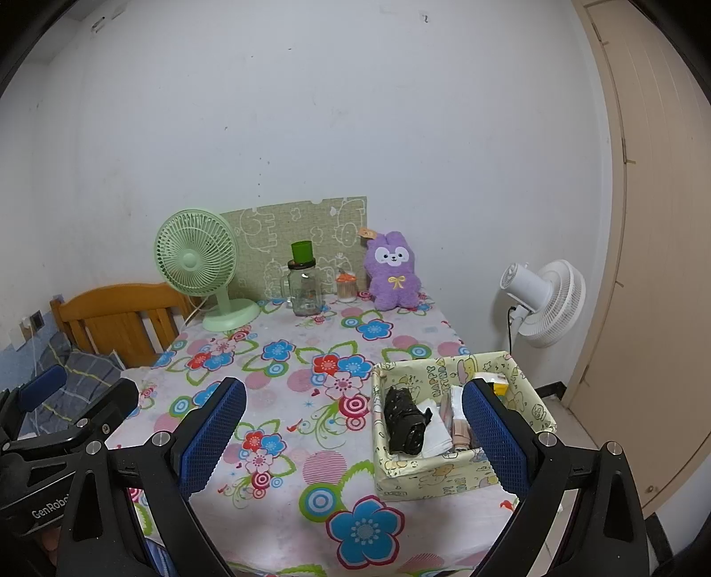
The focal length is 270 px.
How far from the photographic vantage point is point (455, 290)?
2.831ft

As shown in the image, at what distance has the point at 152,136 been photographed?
1.865ft

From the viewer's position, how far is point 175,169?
63.2 centimetres

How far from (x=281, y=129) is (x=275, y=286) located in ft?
1.540

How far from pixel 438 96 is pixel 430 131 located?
12.5 centimetres

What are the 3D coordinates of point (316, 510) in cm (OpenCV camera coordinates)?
(-4.3, 24.1, 25.1)

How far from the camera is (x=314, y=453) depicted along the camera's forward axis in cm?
33.1

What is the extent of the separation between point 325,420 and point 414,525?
0.208 meters

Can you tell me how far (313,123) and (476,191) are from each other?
519mm

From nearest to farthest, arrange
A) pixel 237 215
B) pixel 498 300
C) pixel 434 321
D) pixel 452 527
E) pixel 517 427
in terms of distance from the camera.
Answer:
1. pixel 517 427
2. pixel 452 527
3. pixel 434 321
4. pixel 237 215
5. pixel 498 300

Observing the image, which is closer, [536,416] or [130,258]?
[536,416]

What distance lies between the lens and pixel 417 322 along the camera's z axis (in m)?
0.640

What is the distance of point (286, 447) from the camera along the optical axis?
341 millimetres

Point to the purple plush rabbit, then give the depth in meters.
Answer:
[393,271], 0.694 meters

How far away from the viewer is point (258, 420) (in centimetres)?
38.8

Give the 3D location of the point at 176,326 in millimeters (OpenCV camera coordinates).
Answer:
(-640, 82, 842)

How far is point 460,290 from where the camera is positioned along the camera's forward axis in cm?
86.4

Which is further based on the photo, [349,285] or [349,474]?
[349,285]
